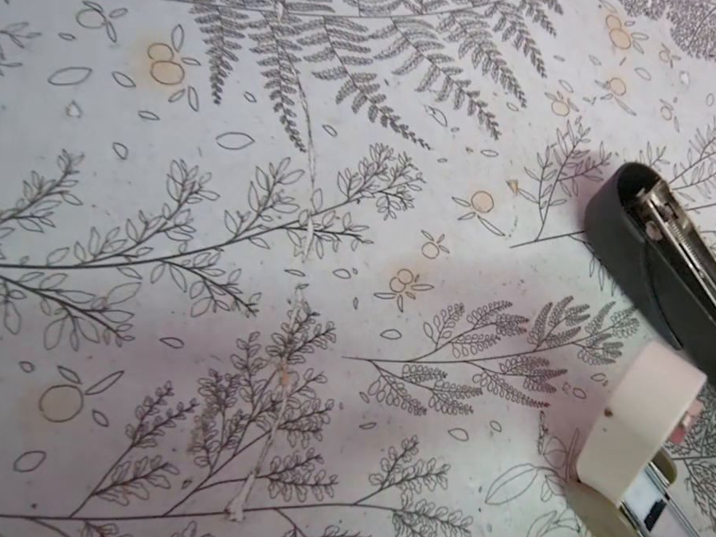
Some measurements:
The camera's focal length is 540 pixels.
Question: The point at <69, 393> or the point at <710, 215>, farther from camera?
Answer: point at <710, 215>

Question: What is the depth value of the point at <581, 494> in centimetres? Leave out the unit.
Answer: 15.6

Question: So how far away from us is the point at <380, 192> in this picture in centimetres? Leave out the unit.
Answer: 18.6

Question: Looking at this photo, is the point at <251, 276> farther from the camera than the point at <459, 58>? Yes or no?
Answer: No.

